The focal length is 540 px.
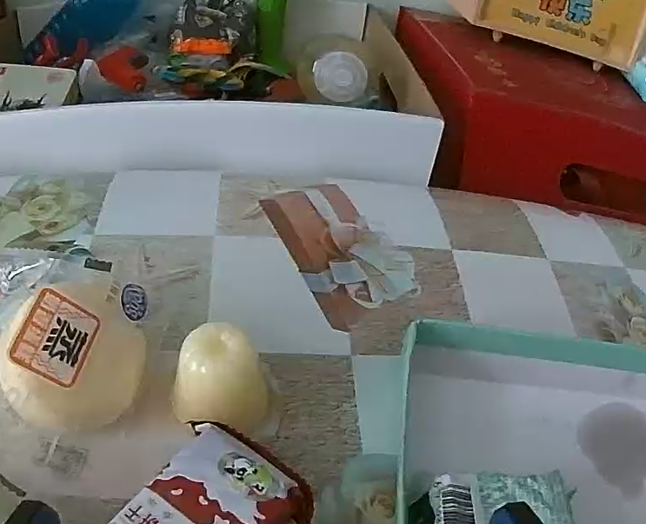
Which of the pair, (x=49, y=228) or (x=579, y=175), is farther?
(x=579, y=175)

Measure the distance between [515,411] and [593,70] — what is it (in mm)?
467

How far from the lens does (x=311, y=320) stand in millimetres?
234

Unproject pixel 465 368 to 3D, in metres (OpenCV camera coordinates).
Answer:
(0.061, 0.043, 0.217)

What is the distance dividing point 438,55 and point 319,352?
32.7cm

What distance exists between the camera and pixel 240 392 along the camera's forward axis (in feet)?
0.576

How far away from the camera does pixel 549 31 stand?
48.6cm

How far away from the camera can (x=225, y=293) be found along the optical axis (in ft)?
0.777

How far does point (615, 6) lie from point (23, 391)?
1.984 ft

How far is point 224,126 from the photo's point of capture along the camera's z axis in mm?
311

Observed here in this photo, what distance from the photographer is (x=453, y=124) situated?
0.400 metres

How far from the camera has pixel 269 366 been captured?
8.42 inches

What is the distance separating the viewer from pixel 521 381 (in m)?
0.219

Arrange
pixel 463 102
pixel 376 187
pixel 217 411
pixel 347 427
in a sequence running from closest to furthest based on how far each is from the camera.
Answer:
pixel 217 411, pixel 347 427, pixel 376 187, pixel 463 102

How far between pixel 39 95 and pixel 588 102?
1.517 ft

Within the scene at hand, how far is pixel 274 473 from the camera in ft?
0.512

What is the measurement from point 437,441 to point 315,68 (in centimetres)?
29.4

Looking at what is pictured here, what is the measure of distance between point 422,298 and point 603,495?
12.3 cm

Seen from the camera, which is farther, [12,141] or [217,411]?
[12,141]

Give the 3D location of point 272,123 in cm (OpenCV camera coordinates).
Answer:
(-2.9, -8.4, 31.5)

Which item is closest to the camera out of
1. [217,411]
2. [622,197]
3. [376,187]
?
[217,411]

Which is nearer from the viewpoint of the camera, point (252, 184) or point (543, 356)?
point (543, 356)

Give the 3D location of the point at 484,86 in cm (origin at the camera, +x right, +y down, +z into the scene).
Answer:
(12.4, -13.7, 38.1)
